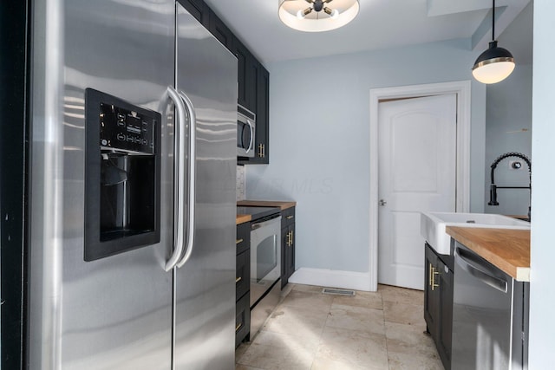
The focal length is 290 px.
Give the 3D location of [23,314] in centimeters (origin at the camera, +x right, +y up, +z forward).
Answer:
(-54, -27, 62)

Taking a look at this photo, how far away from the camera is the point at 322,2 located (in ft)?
5.93

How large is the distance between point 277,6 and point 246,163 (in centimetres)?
142

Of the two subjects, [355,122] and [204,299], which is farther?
[355,122]

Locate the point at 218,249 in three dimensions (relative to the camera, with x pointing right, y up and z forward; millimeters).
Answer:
(-257, -282, 1271)

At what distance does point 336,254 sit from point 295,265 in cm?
46

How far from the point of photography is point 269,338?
2059 mm

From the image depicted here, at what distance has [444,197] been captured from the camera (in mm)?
2898

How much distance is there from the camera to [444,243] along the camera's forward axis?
4.86 feet

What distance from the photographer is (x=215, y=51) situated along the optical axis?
4.10 feet

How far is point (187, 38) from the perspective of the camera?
1.05 meters

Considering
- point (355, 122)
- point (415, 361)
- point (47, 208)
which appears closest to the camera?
point (47, 208)

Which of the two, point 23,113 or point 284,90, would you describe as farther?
point 284,90

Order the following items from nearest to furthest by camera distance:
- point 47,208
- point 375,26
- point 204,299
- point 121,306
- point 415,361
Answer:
1. point 47,208
2. point 121,306
3. point 204,299
4. point 415,361
5. point 375,26

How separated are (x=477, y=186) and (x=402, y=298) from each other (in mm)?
1244

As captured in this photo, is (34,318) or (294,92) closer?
(34,318)

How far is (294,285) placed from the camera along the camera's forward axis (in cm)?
312

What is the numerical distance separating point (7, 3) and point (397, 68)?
9.83 feet

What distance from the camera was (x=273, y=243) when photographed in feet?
8.17

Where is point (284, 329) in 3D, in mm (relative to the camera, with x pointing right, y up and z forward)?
(48, -1076, 2180)

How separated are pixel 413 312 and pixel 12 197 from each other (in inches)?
108

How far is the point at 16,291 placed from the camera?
61 centimetres

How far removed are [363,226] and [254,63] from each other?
78.2 inches
